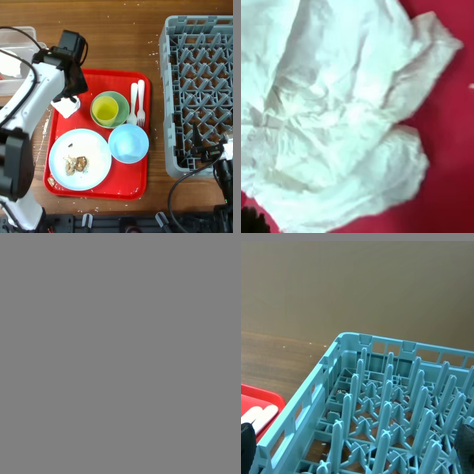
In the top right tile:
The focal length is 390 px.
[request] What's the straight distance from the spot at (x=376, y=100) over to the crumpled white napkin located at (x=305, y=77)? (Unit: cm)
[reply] 2.8 cm
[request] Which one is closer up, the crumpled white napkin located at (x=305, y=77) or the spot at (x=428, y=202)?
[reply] the crumpled white napkin located at (x=305, y=77)
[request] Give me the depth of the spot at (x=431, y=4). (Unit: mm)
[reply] 153 mm
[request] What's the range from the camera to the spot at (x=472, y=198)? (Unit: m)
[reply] 0.177 m
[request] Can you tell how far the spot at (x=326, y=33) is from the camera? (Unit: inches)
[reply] 5.5 in
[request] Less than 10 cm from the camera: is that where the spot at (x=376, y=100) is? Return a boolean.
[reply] false
